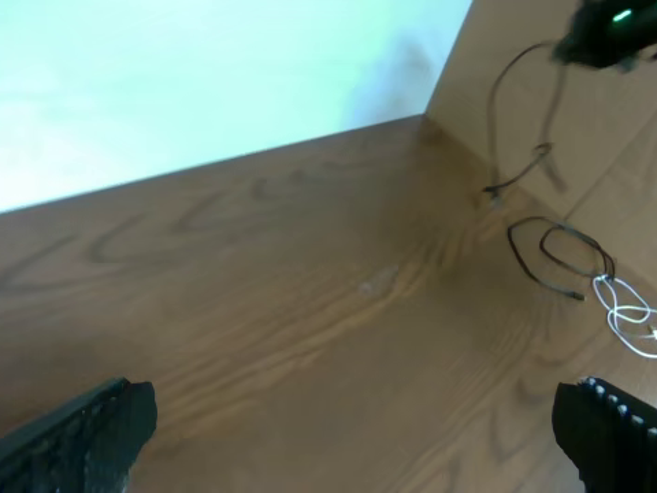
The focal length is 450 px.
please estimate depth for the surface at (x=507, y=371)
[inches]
About 22.5 inches
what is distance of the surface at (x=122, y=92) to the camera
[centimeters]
About 53.3 centimeters
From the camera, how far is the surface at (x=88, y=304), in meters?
About 0.480 meters
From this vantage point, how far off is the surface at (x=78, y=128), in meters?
About 0.525 meters
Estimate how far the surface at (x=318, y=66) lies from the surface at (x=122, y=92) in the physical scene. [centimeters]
About 31.2 centimeters
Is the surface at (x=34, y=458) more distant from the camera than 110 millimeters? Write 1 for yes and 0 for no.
0
